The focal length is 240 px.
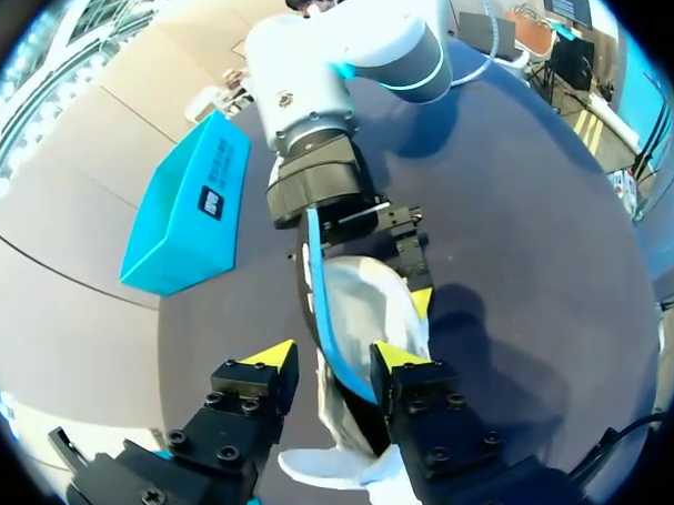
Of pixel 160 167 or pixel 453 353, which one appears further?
pixel 160 167

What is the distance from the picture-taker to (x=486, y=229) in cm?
23.0

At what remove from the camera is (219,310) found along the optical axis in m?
0.368

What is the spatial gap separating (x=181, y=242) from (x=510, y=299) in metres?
0.429

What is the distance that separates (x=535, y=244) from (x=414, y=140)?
23.0 cm

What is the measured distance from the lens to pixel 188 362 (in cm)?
36.6

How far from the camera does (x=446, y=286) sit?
0.231 meters

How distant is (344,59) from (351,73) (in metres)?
0.023

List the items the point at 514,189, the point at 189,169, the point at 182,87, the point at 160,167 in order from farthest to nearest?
the point at 182,87 > the point at 160,167 > the point at 189,169 > the point at 514,189

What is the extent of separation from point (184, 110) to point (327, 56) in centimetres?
234.6

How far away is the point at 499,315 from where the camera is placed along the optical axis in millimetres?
194

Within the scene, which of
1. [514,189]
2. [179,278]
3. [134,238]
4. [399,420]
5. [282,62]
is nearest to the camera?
[399,420]

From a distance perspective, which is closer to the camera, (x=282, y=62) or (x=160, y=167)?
(x=282, y=62)

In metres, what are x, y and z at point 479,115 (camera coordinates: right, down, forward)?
(0.230, -0.221, 0.281)

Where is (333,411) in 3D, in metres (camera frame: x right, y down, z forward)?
(-0.002, 0.114, 0.141)

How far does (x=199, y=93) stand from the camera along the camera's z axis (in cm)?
160.9

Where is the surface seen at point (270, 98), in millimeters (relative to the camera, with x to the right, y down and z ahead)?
(-62, -143, 178)

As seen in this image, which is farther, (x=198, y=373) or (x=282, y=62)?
(x=198, y=373)

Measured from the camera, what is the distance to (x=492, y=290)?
0.206 m

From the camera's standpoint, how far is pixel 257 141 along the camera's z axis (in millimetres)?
530

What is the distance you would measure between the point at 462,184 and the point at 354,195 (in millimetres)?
194

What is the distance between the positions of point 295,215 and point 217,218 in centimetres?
30.2

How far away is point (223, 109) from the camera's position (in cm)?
133.1
